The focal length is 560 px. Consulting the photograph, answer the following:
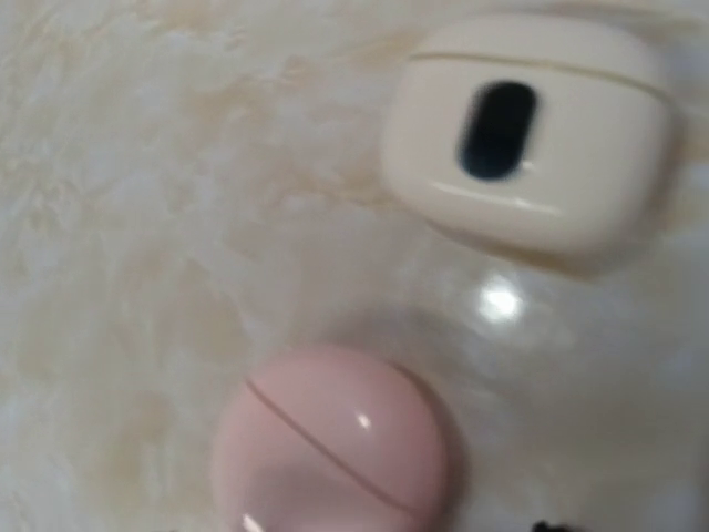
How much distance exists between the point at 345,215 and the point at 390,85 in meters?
0.034

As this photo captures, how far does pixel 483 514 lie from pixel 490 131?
0.241 feet

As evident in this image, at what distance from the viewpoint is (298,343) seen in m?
0.133

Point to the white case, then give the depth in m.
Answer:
(532, 133), 0.092 m

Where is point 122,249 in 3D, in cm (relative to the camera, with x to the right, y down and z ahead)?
(-7.1, -0.5, 16.9)

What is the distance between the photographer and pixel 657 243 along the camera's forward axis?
0.100 meters

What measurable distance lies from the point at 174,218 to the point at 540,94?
0.109m

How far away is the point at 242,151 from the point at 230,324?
0.048m

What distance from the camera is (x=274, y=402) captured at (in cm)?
11.1

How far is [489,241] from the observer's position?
0.116 m

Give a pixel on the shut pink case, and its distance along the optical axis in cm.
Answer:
(332,454), 10.2 cm

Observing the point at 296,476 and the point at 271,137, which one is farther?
the point at 271,137

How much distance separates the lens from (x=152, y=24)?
19.0 centimetres

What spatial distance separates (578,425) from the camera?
0.330 feet

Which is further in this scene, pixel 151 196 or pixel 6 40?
pixel 6 40

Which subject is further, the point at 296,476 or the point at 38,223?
the point at 38,223

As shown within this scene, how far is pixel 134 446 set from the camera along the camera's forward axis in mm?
150

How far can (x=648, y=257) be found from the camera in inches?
3.97

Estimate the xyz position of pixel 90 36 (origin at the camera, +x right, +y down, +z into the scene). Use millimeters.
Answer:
(-106, -94, 210)
